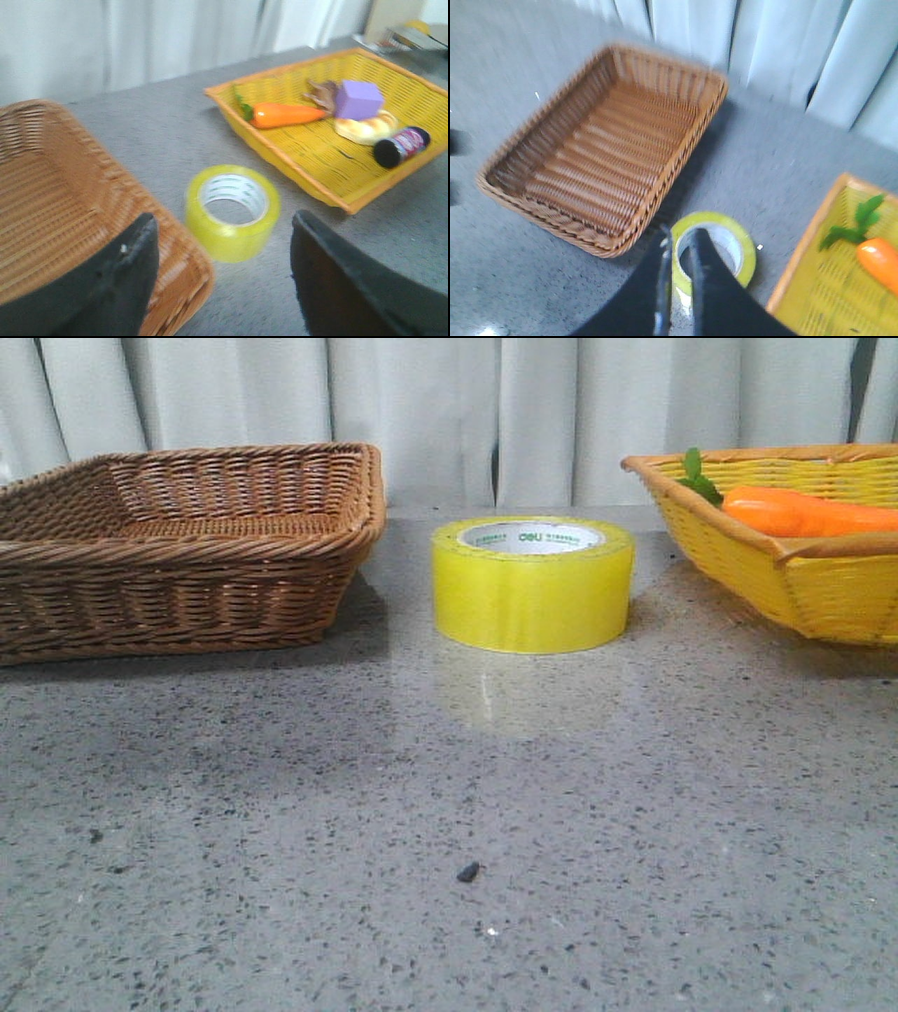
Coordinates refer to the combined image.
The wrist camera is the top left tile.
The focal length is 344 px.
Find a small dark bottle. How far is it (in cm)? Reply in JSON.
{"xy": [400, 145], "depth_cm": 52.2}
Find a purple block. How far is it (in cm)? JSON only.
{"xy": [359, 98], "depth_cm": 57.8}
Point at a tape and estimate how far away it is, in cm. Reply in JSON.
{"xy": [233, 209], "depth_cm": 45.5}
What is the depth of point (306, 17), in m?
0.808
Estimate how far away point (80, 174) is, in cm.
41.0
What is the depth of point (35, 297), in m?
0.064
